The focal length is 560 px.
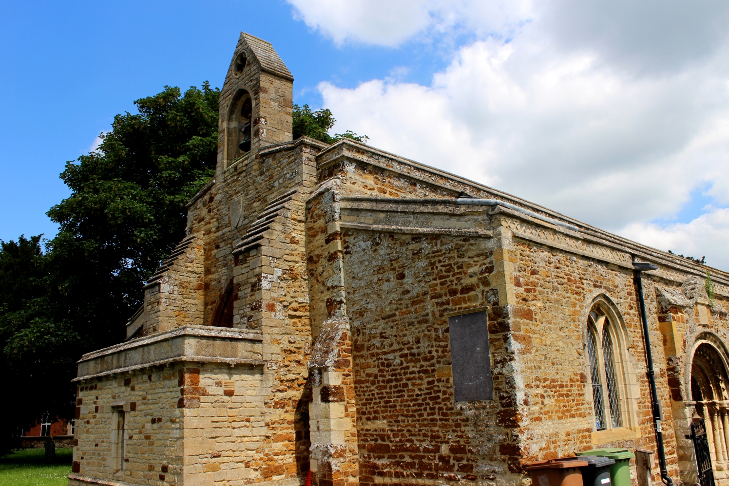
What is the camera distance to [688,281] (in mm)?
14238

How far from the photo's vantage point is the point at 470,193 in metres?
15.2

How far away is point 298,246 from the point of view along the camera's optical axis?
12.4 metres

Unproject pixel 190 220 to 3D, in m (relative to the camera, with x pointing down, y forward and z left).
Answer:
(-0.67, 16.93, 5.24)

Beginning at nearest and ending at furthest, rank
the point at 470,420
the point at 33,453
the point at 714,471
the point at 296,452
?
the point at 470,420 → the point at 296,452 → the point at 714,471 → the point at 33,453

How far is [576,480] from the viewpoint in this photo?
8109 millimetres

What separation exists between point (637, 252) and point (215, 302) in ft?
38.0

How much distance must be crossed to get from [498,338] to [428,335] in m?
1.44

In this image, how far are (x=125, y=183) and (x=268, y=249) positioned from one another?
12679mm

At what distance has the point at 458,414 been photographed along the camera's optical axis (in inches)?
362

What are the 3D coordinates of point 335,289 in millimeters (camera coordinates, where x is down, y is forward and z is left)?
(947, 11546, 587)

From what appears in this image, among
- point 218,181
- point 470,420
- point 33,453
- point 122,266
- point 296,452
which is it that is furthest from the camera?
point 33,453

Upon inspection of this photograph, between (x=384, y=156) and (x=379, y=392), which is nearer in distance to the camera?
(x=379, y=392)

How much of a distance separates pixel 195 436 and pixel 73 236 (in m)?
14.6

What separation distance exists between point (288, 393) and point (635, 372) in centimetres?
713

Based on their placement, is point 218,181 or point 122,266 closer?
point 218,181

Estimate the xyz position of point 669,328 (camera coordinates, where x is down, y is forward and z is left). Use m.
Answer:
(1.93, 12.65, -6.91)

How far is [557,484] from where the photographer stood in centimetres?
795

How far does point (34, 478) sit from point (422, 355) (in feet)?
51.0

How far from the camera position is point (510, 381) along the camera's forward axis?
28.1ft

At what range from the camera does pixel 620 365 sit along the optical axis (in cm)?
1142

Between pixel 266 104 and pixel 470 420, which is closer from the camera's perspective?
pixel 470 420

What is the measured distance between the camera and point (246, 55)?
1539 cm
